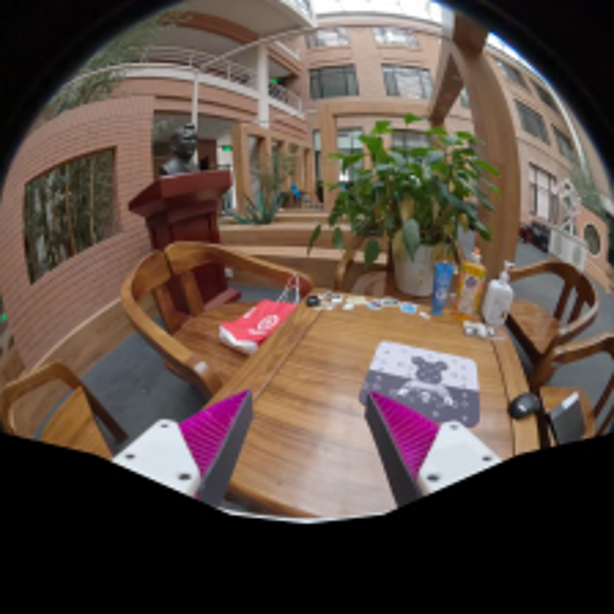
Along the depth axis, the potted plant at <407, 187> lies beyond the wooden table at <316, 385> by 16 inches.
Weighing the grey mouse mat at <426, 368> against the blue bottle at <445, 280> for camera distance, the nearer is the grey mouse mat.
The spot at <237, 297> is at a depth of 79 inches.
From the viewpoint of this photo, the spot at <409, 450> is 3 inches away.
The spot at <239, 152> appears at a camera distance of 180 inches.
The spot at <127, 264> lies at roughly 61 inches from the camera.
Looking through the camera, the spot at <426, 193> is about 37 inches away.
